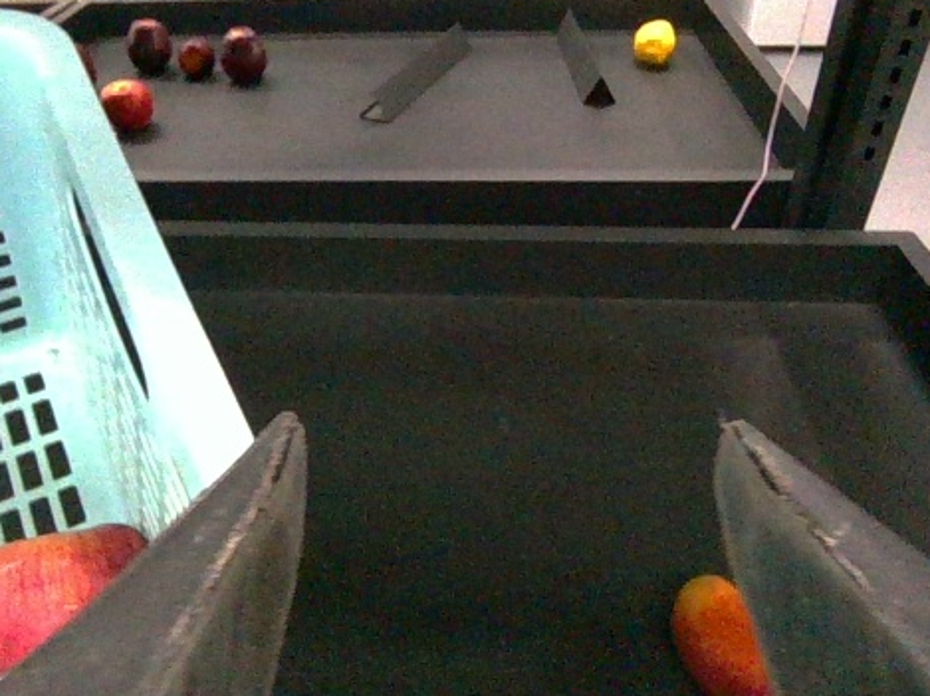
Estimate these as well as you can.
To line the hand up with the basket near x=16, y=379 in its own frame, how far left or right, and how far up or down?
left 0.232 m and down 0.187 m

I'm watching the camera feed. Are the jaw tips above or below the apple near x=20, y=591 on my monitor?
above

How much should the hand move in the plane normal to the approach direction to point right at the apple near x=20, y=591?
left 0.159 m and down 0.170 m

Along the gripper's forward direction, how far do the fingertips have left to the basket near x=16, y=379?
0.251 m

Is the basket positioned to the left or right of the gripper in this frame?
left

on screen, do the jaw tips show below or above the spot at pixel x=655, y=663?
above

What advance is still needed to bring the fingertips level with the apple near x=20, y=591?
0.108 m

